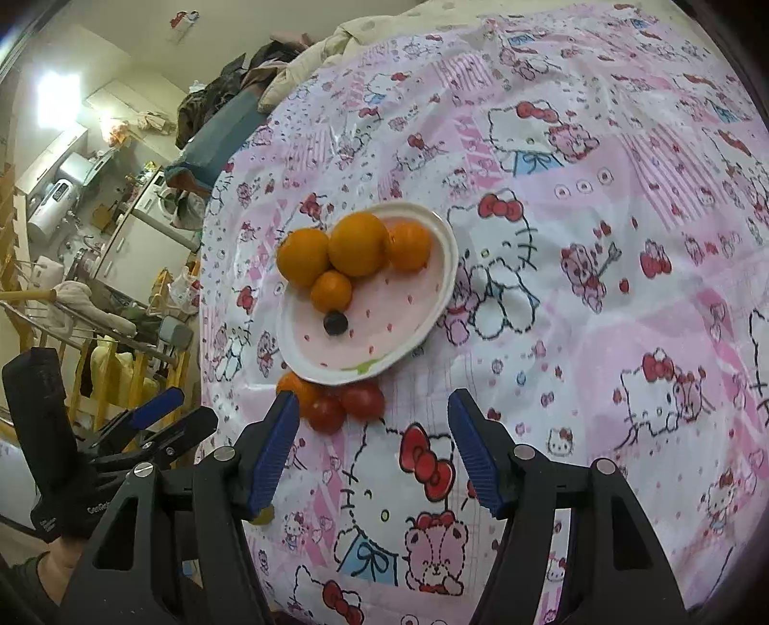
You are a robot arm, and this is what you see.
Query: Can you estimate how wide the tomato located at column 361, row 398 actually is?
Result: 0.032 m.
